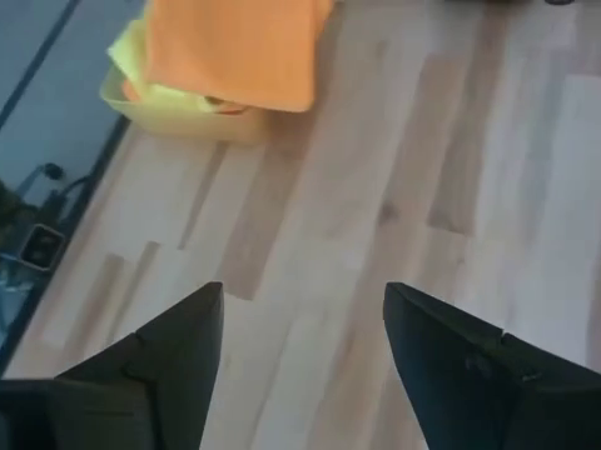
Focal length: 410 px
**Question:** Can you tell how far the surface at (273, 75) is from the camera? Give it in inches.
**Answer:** about 14.9 inches

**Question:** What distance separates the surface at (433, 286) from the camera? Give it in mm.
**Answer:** about 358 millimetres

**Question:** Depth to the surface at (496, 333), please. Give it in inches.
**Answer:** about 3.1 inches

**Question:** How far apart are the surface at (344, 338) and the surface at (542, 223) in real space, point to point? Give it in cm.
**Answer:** about 19.5 centimetres

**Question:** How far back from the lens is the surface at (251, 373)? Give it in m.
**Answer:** about 0.357 metres

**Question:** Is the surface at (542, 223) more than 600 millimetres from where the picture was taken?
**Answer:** no

